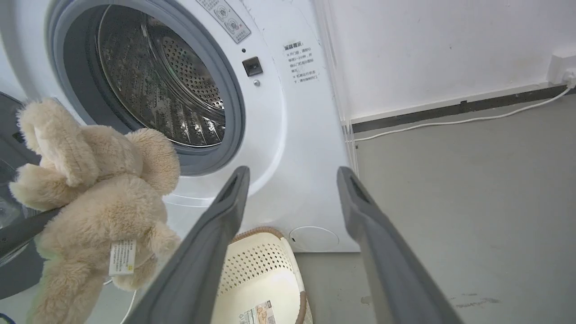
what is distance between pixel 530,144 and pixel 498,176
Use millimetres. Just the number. 165
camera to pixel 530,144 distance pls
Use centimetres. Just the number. 58.9
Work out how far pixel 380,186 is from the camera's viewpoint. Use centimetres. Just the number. 67.1
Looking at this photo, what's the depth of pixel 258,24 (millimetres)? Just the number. 244
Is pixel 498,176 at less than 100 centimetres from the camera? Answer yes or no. yes
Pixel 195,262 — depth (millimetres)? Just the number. 62
